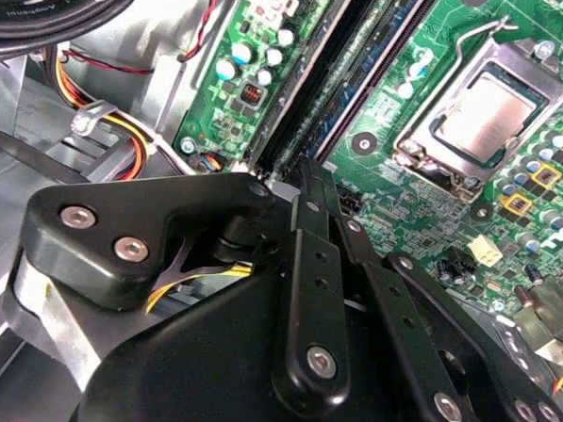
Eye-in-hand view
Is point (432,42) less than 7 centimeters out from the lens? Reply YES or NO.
NO

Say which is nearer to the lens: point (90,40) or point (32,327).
Point (32,327)

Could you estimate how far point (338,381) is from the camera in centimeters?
6.4 centimeters

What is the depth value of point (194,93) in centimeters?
17.8 centimeters

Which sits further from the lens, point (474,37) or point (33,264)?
Point (474,37)

